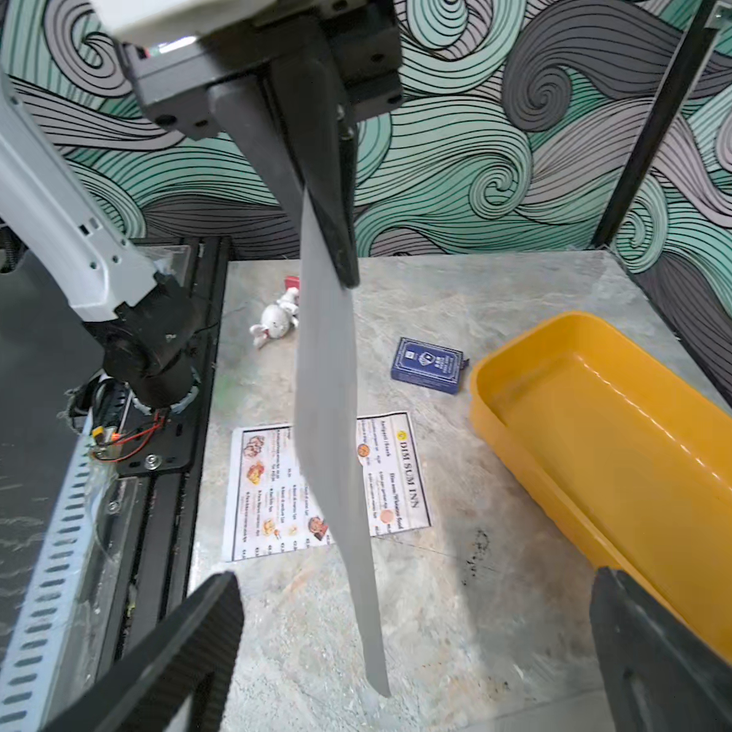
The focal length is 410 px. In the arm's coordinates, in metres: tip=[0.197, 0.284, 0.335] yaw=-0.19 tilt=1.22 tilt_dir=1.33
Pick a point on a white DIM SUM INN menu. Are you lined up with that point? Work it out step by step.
White DIM SUM INN menu: at (272, 510)
Going straight down, the gripper lands at: (350, 725)
Error right in the image ≈ -0.099 m
Error up in the image ≈ 0.160 m
Image right, in the arm's axes = (cos(yaw), sin(yaw)) = (cos(-0.19), sin(-0.19)) = (0.982, -0.189)
Image up, in the arm's axes = (-sin(yaw), cos(yaw)) = (0.189, 0.982)
Move = error right · image right + error up · image up = -0.099 · (0.982, -0.189) + 0.160 · (0.189, 0.982) = (-0.067, 0.176) m
Target = tip + move = (0.197, 0.284) + (-0.067, 0.176) = (0.130, 0.460) m
Distance to move = √((-0.067)² + 0.176²) = 0.188 m
Lined up (within 0.02 m)? 0.188 ≥ 0.02, so no
